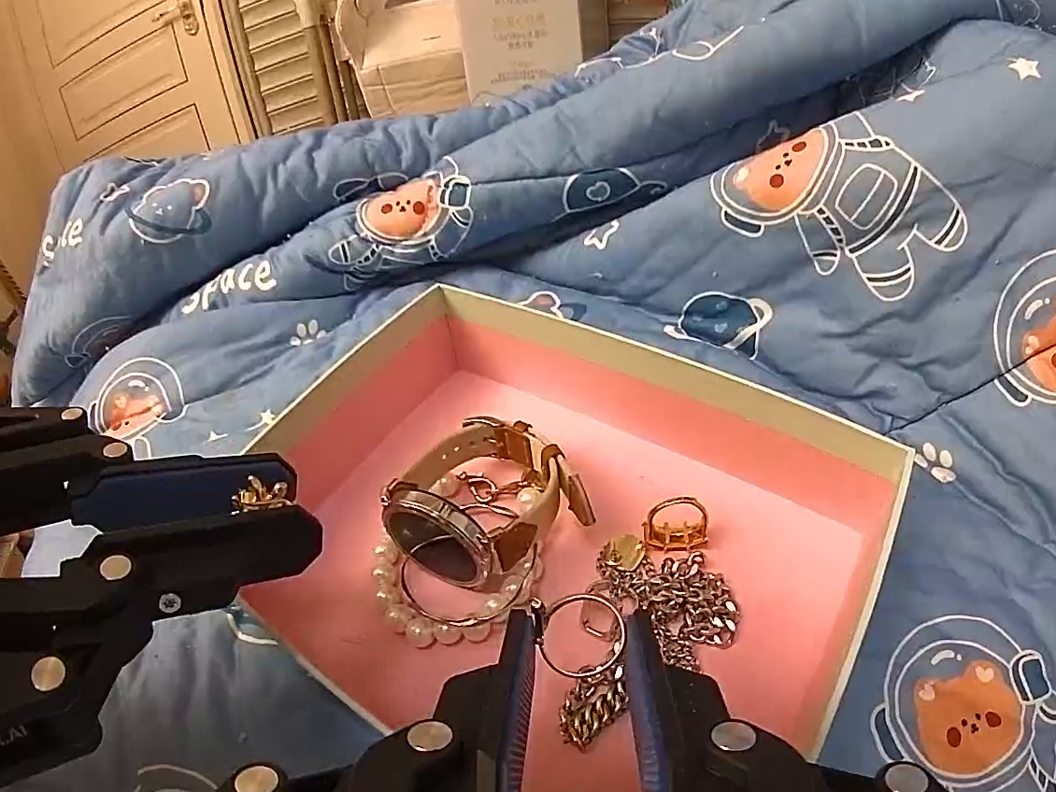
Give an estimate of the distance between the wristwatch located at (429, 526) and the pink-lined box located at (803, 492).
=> 13.3 cm
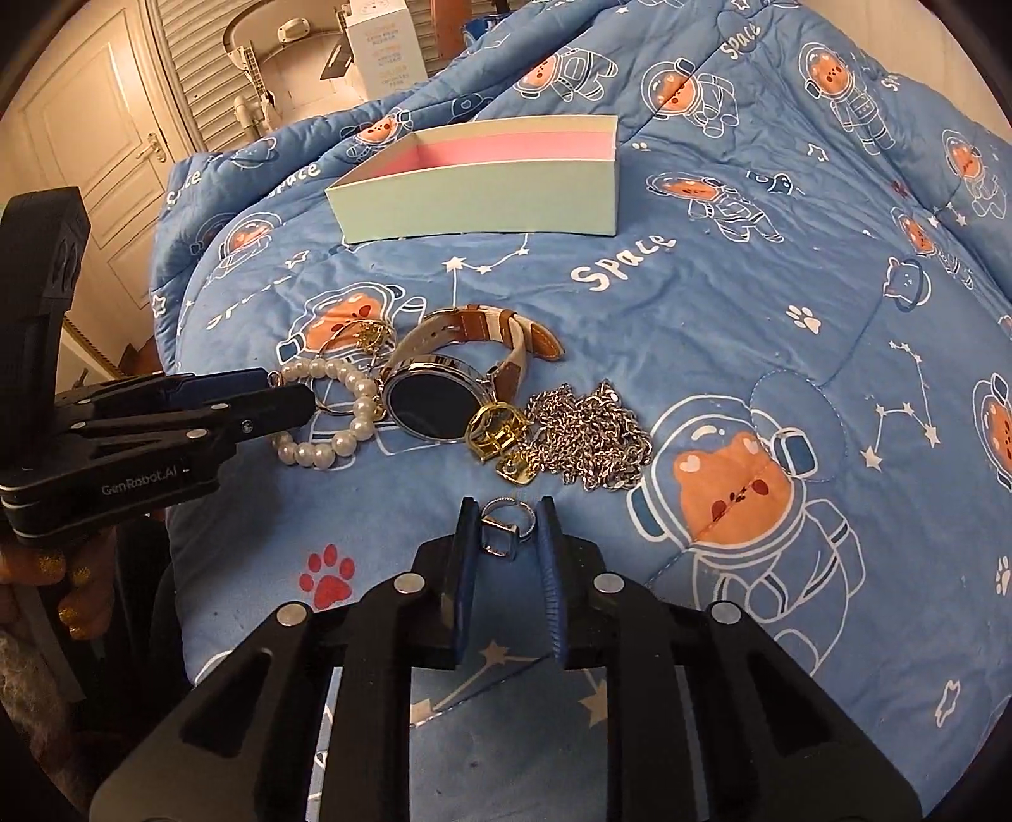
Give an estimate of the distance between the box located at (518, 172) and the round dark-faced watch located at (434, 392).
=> 14.5 cm
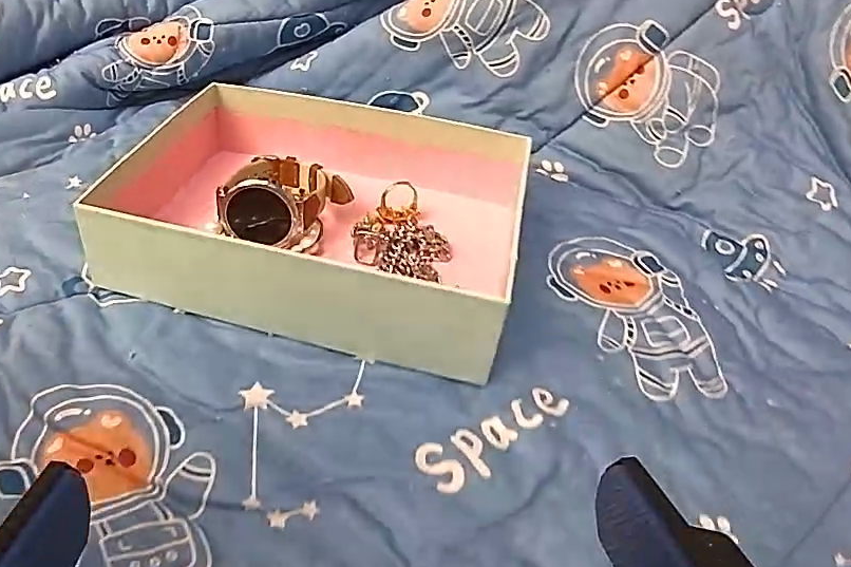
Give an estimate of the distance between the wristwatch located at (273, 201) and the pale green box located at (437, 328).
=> 11.2 cm
